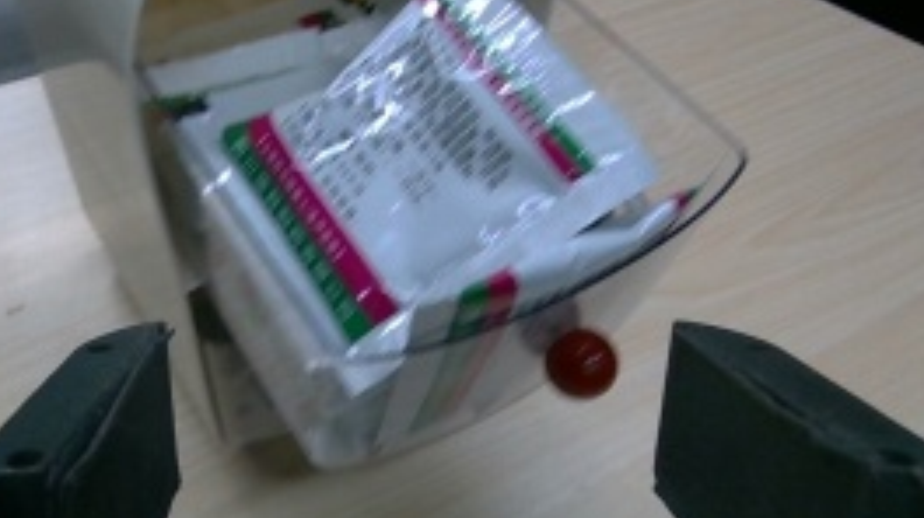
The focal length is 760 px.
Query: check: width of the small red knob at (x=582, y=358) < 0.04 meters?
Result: yes
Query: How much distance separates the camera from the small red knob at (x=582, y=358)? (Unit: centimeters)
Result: The camera is 17.6 centimeters from the small red knob at (x=582, y=358).
